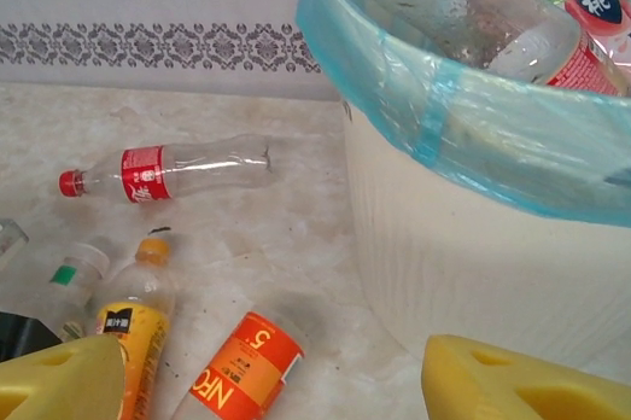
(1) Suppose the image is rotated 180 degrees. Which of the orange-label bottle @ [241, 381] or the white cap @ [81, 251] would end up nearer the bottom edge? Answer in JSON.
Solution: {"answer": "the white cap"}
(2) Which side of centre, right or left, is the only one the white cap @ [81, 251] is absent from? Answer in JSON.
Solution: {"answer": "right"}
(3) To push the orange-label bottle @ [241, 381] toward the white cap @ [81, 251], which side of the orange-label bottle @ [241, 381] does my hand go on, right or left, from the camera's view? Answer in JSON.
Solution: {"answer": "right"}
